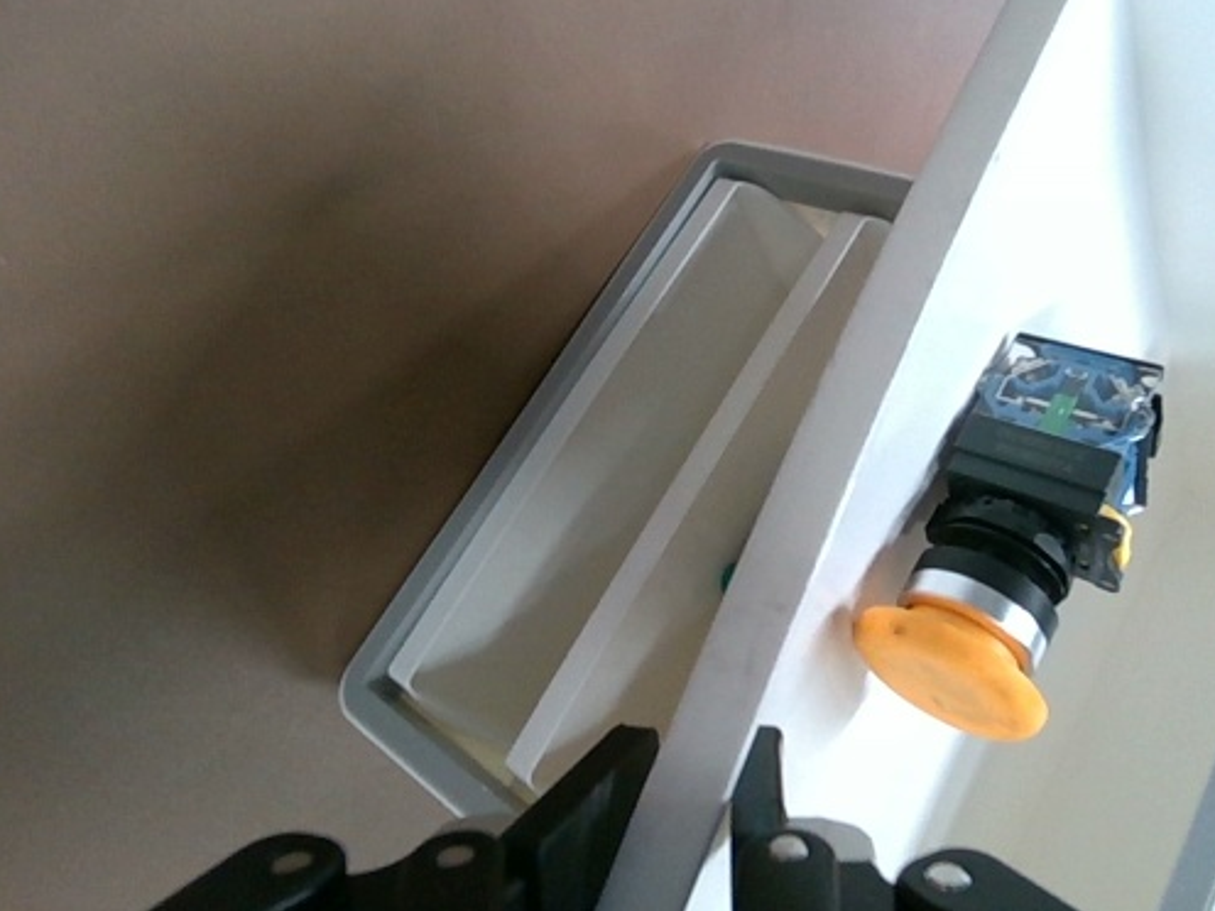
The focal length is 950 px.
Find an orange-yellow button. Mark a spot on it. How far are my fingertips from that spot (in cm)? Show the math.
Where the fingertips would meet: at (685, 776), depth ≈ 16.4 cm
Orange-yellow button: at (946, 662), depth ≈ 19.5 cm
Ahead = object depth − fingertip depth = 19.5 − 16.4 = 3.1 cm
Right of the fingertips ≈ 5.2 cm
Down from the fingertips ≈ -1.2 cm
Straight-line distance = √(ahead² + right² + down²) = √(3.1² + 5.2² + (-1.2)²) = 6.2 cm
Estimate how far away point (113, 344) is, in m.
0.256
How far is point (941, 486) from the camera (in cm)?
23.8
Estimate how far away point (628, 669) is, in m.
0.358
